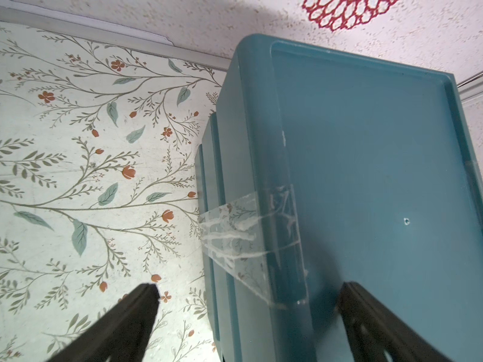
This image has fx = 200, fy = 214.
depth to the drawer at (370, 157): 118 mm.
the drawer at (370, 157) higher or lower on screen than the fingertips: Higher.
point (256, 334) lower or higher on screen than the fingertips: Lower.
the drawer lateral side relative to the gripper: Right.
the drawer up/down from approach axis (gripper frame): 46 mm up.
